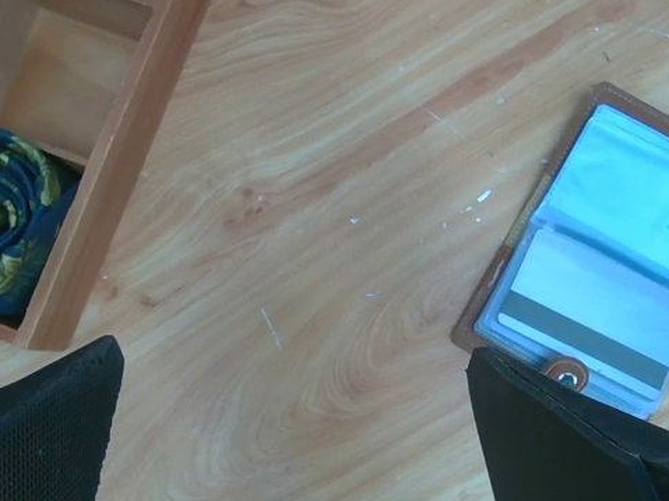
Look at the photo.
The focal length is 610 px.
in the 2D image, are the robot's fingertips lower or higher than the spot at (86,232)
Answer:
lower
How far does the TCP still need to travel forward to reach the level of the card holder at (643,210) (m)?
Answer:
0.141
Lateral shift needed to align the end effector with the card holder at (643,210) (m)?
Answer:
0.172 right
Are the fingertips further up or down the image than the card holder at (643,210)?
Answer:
down
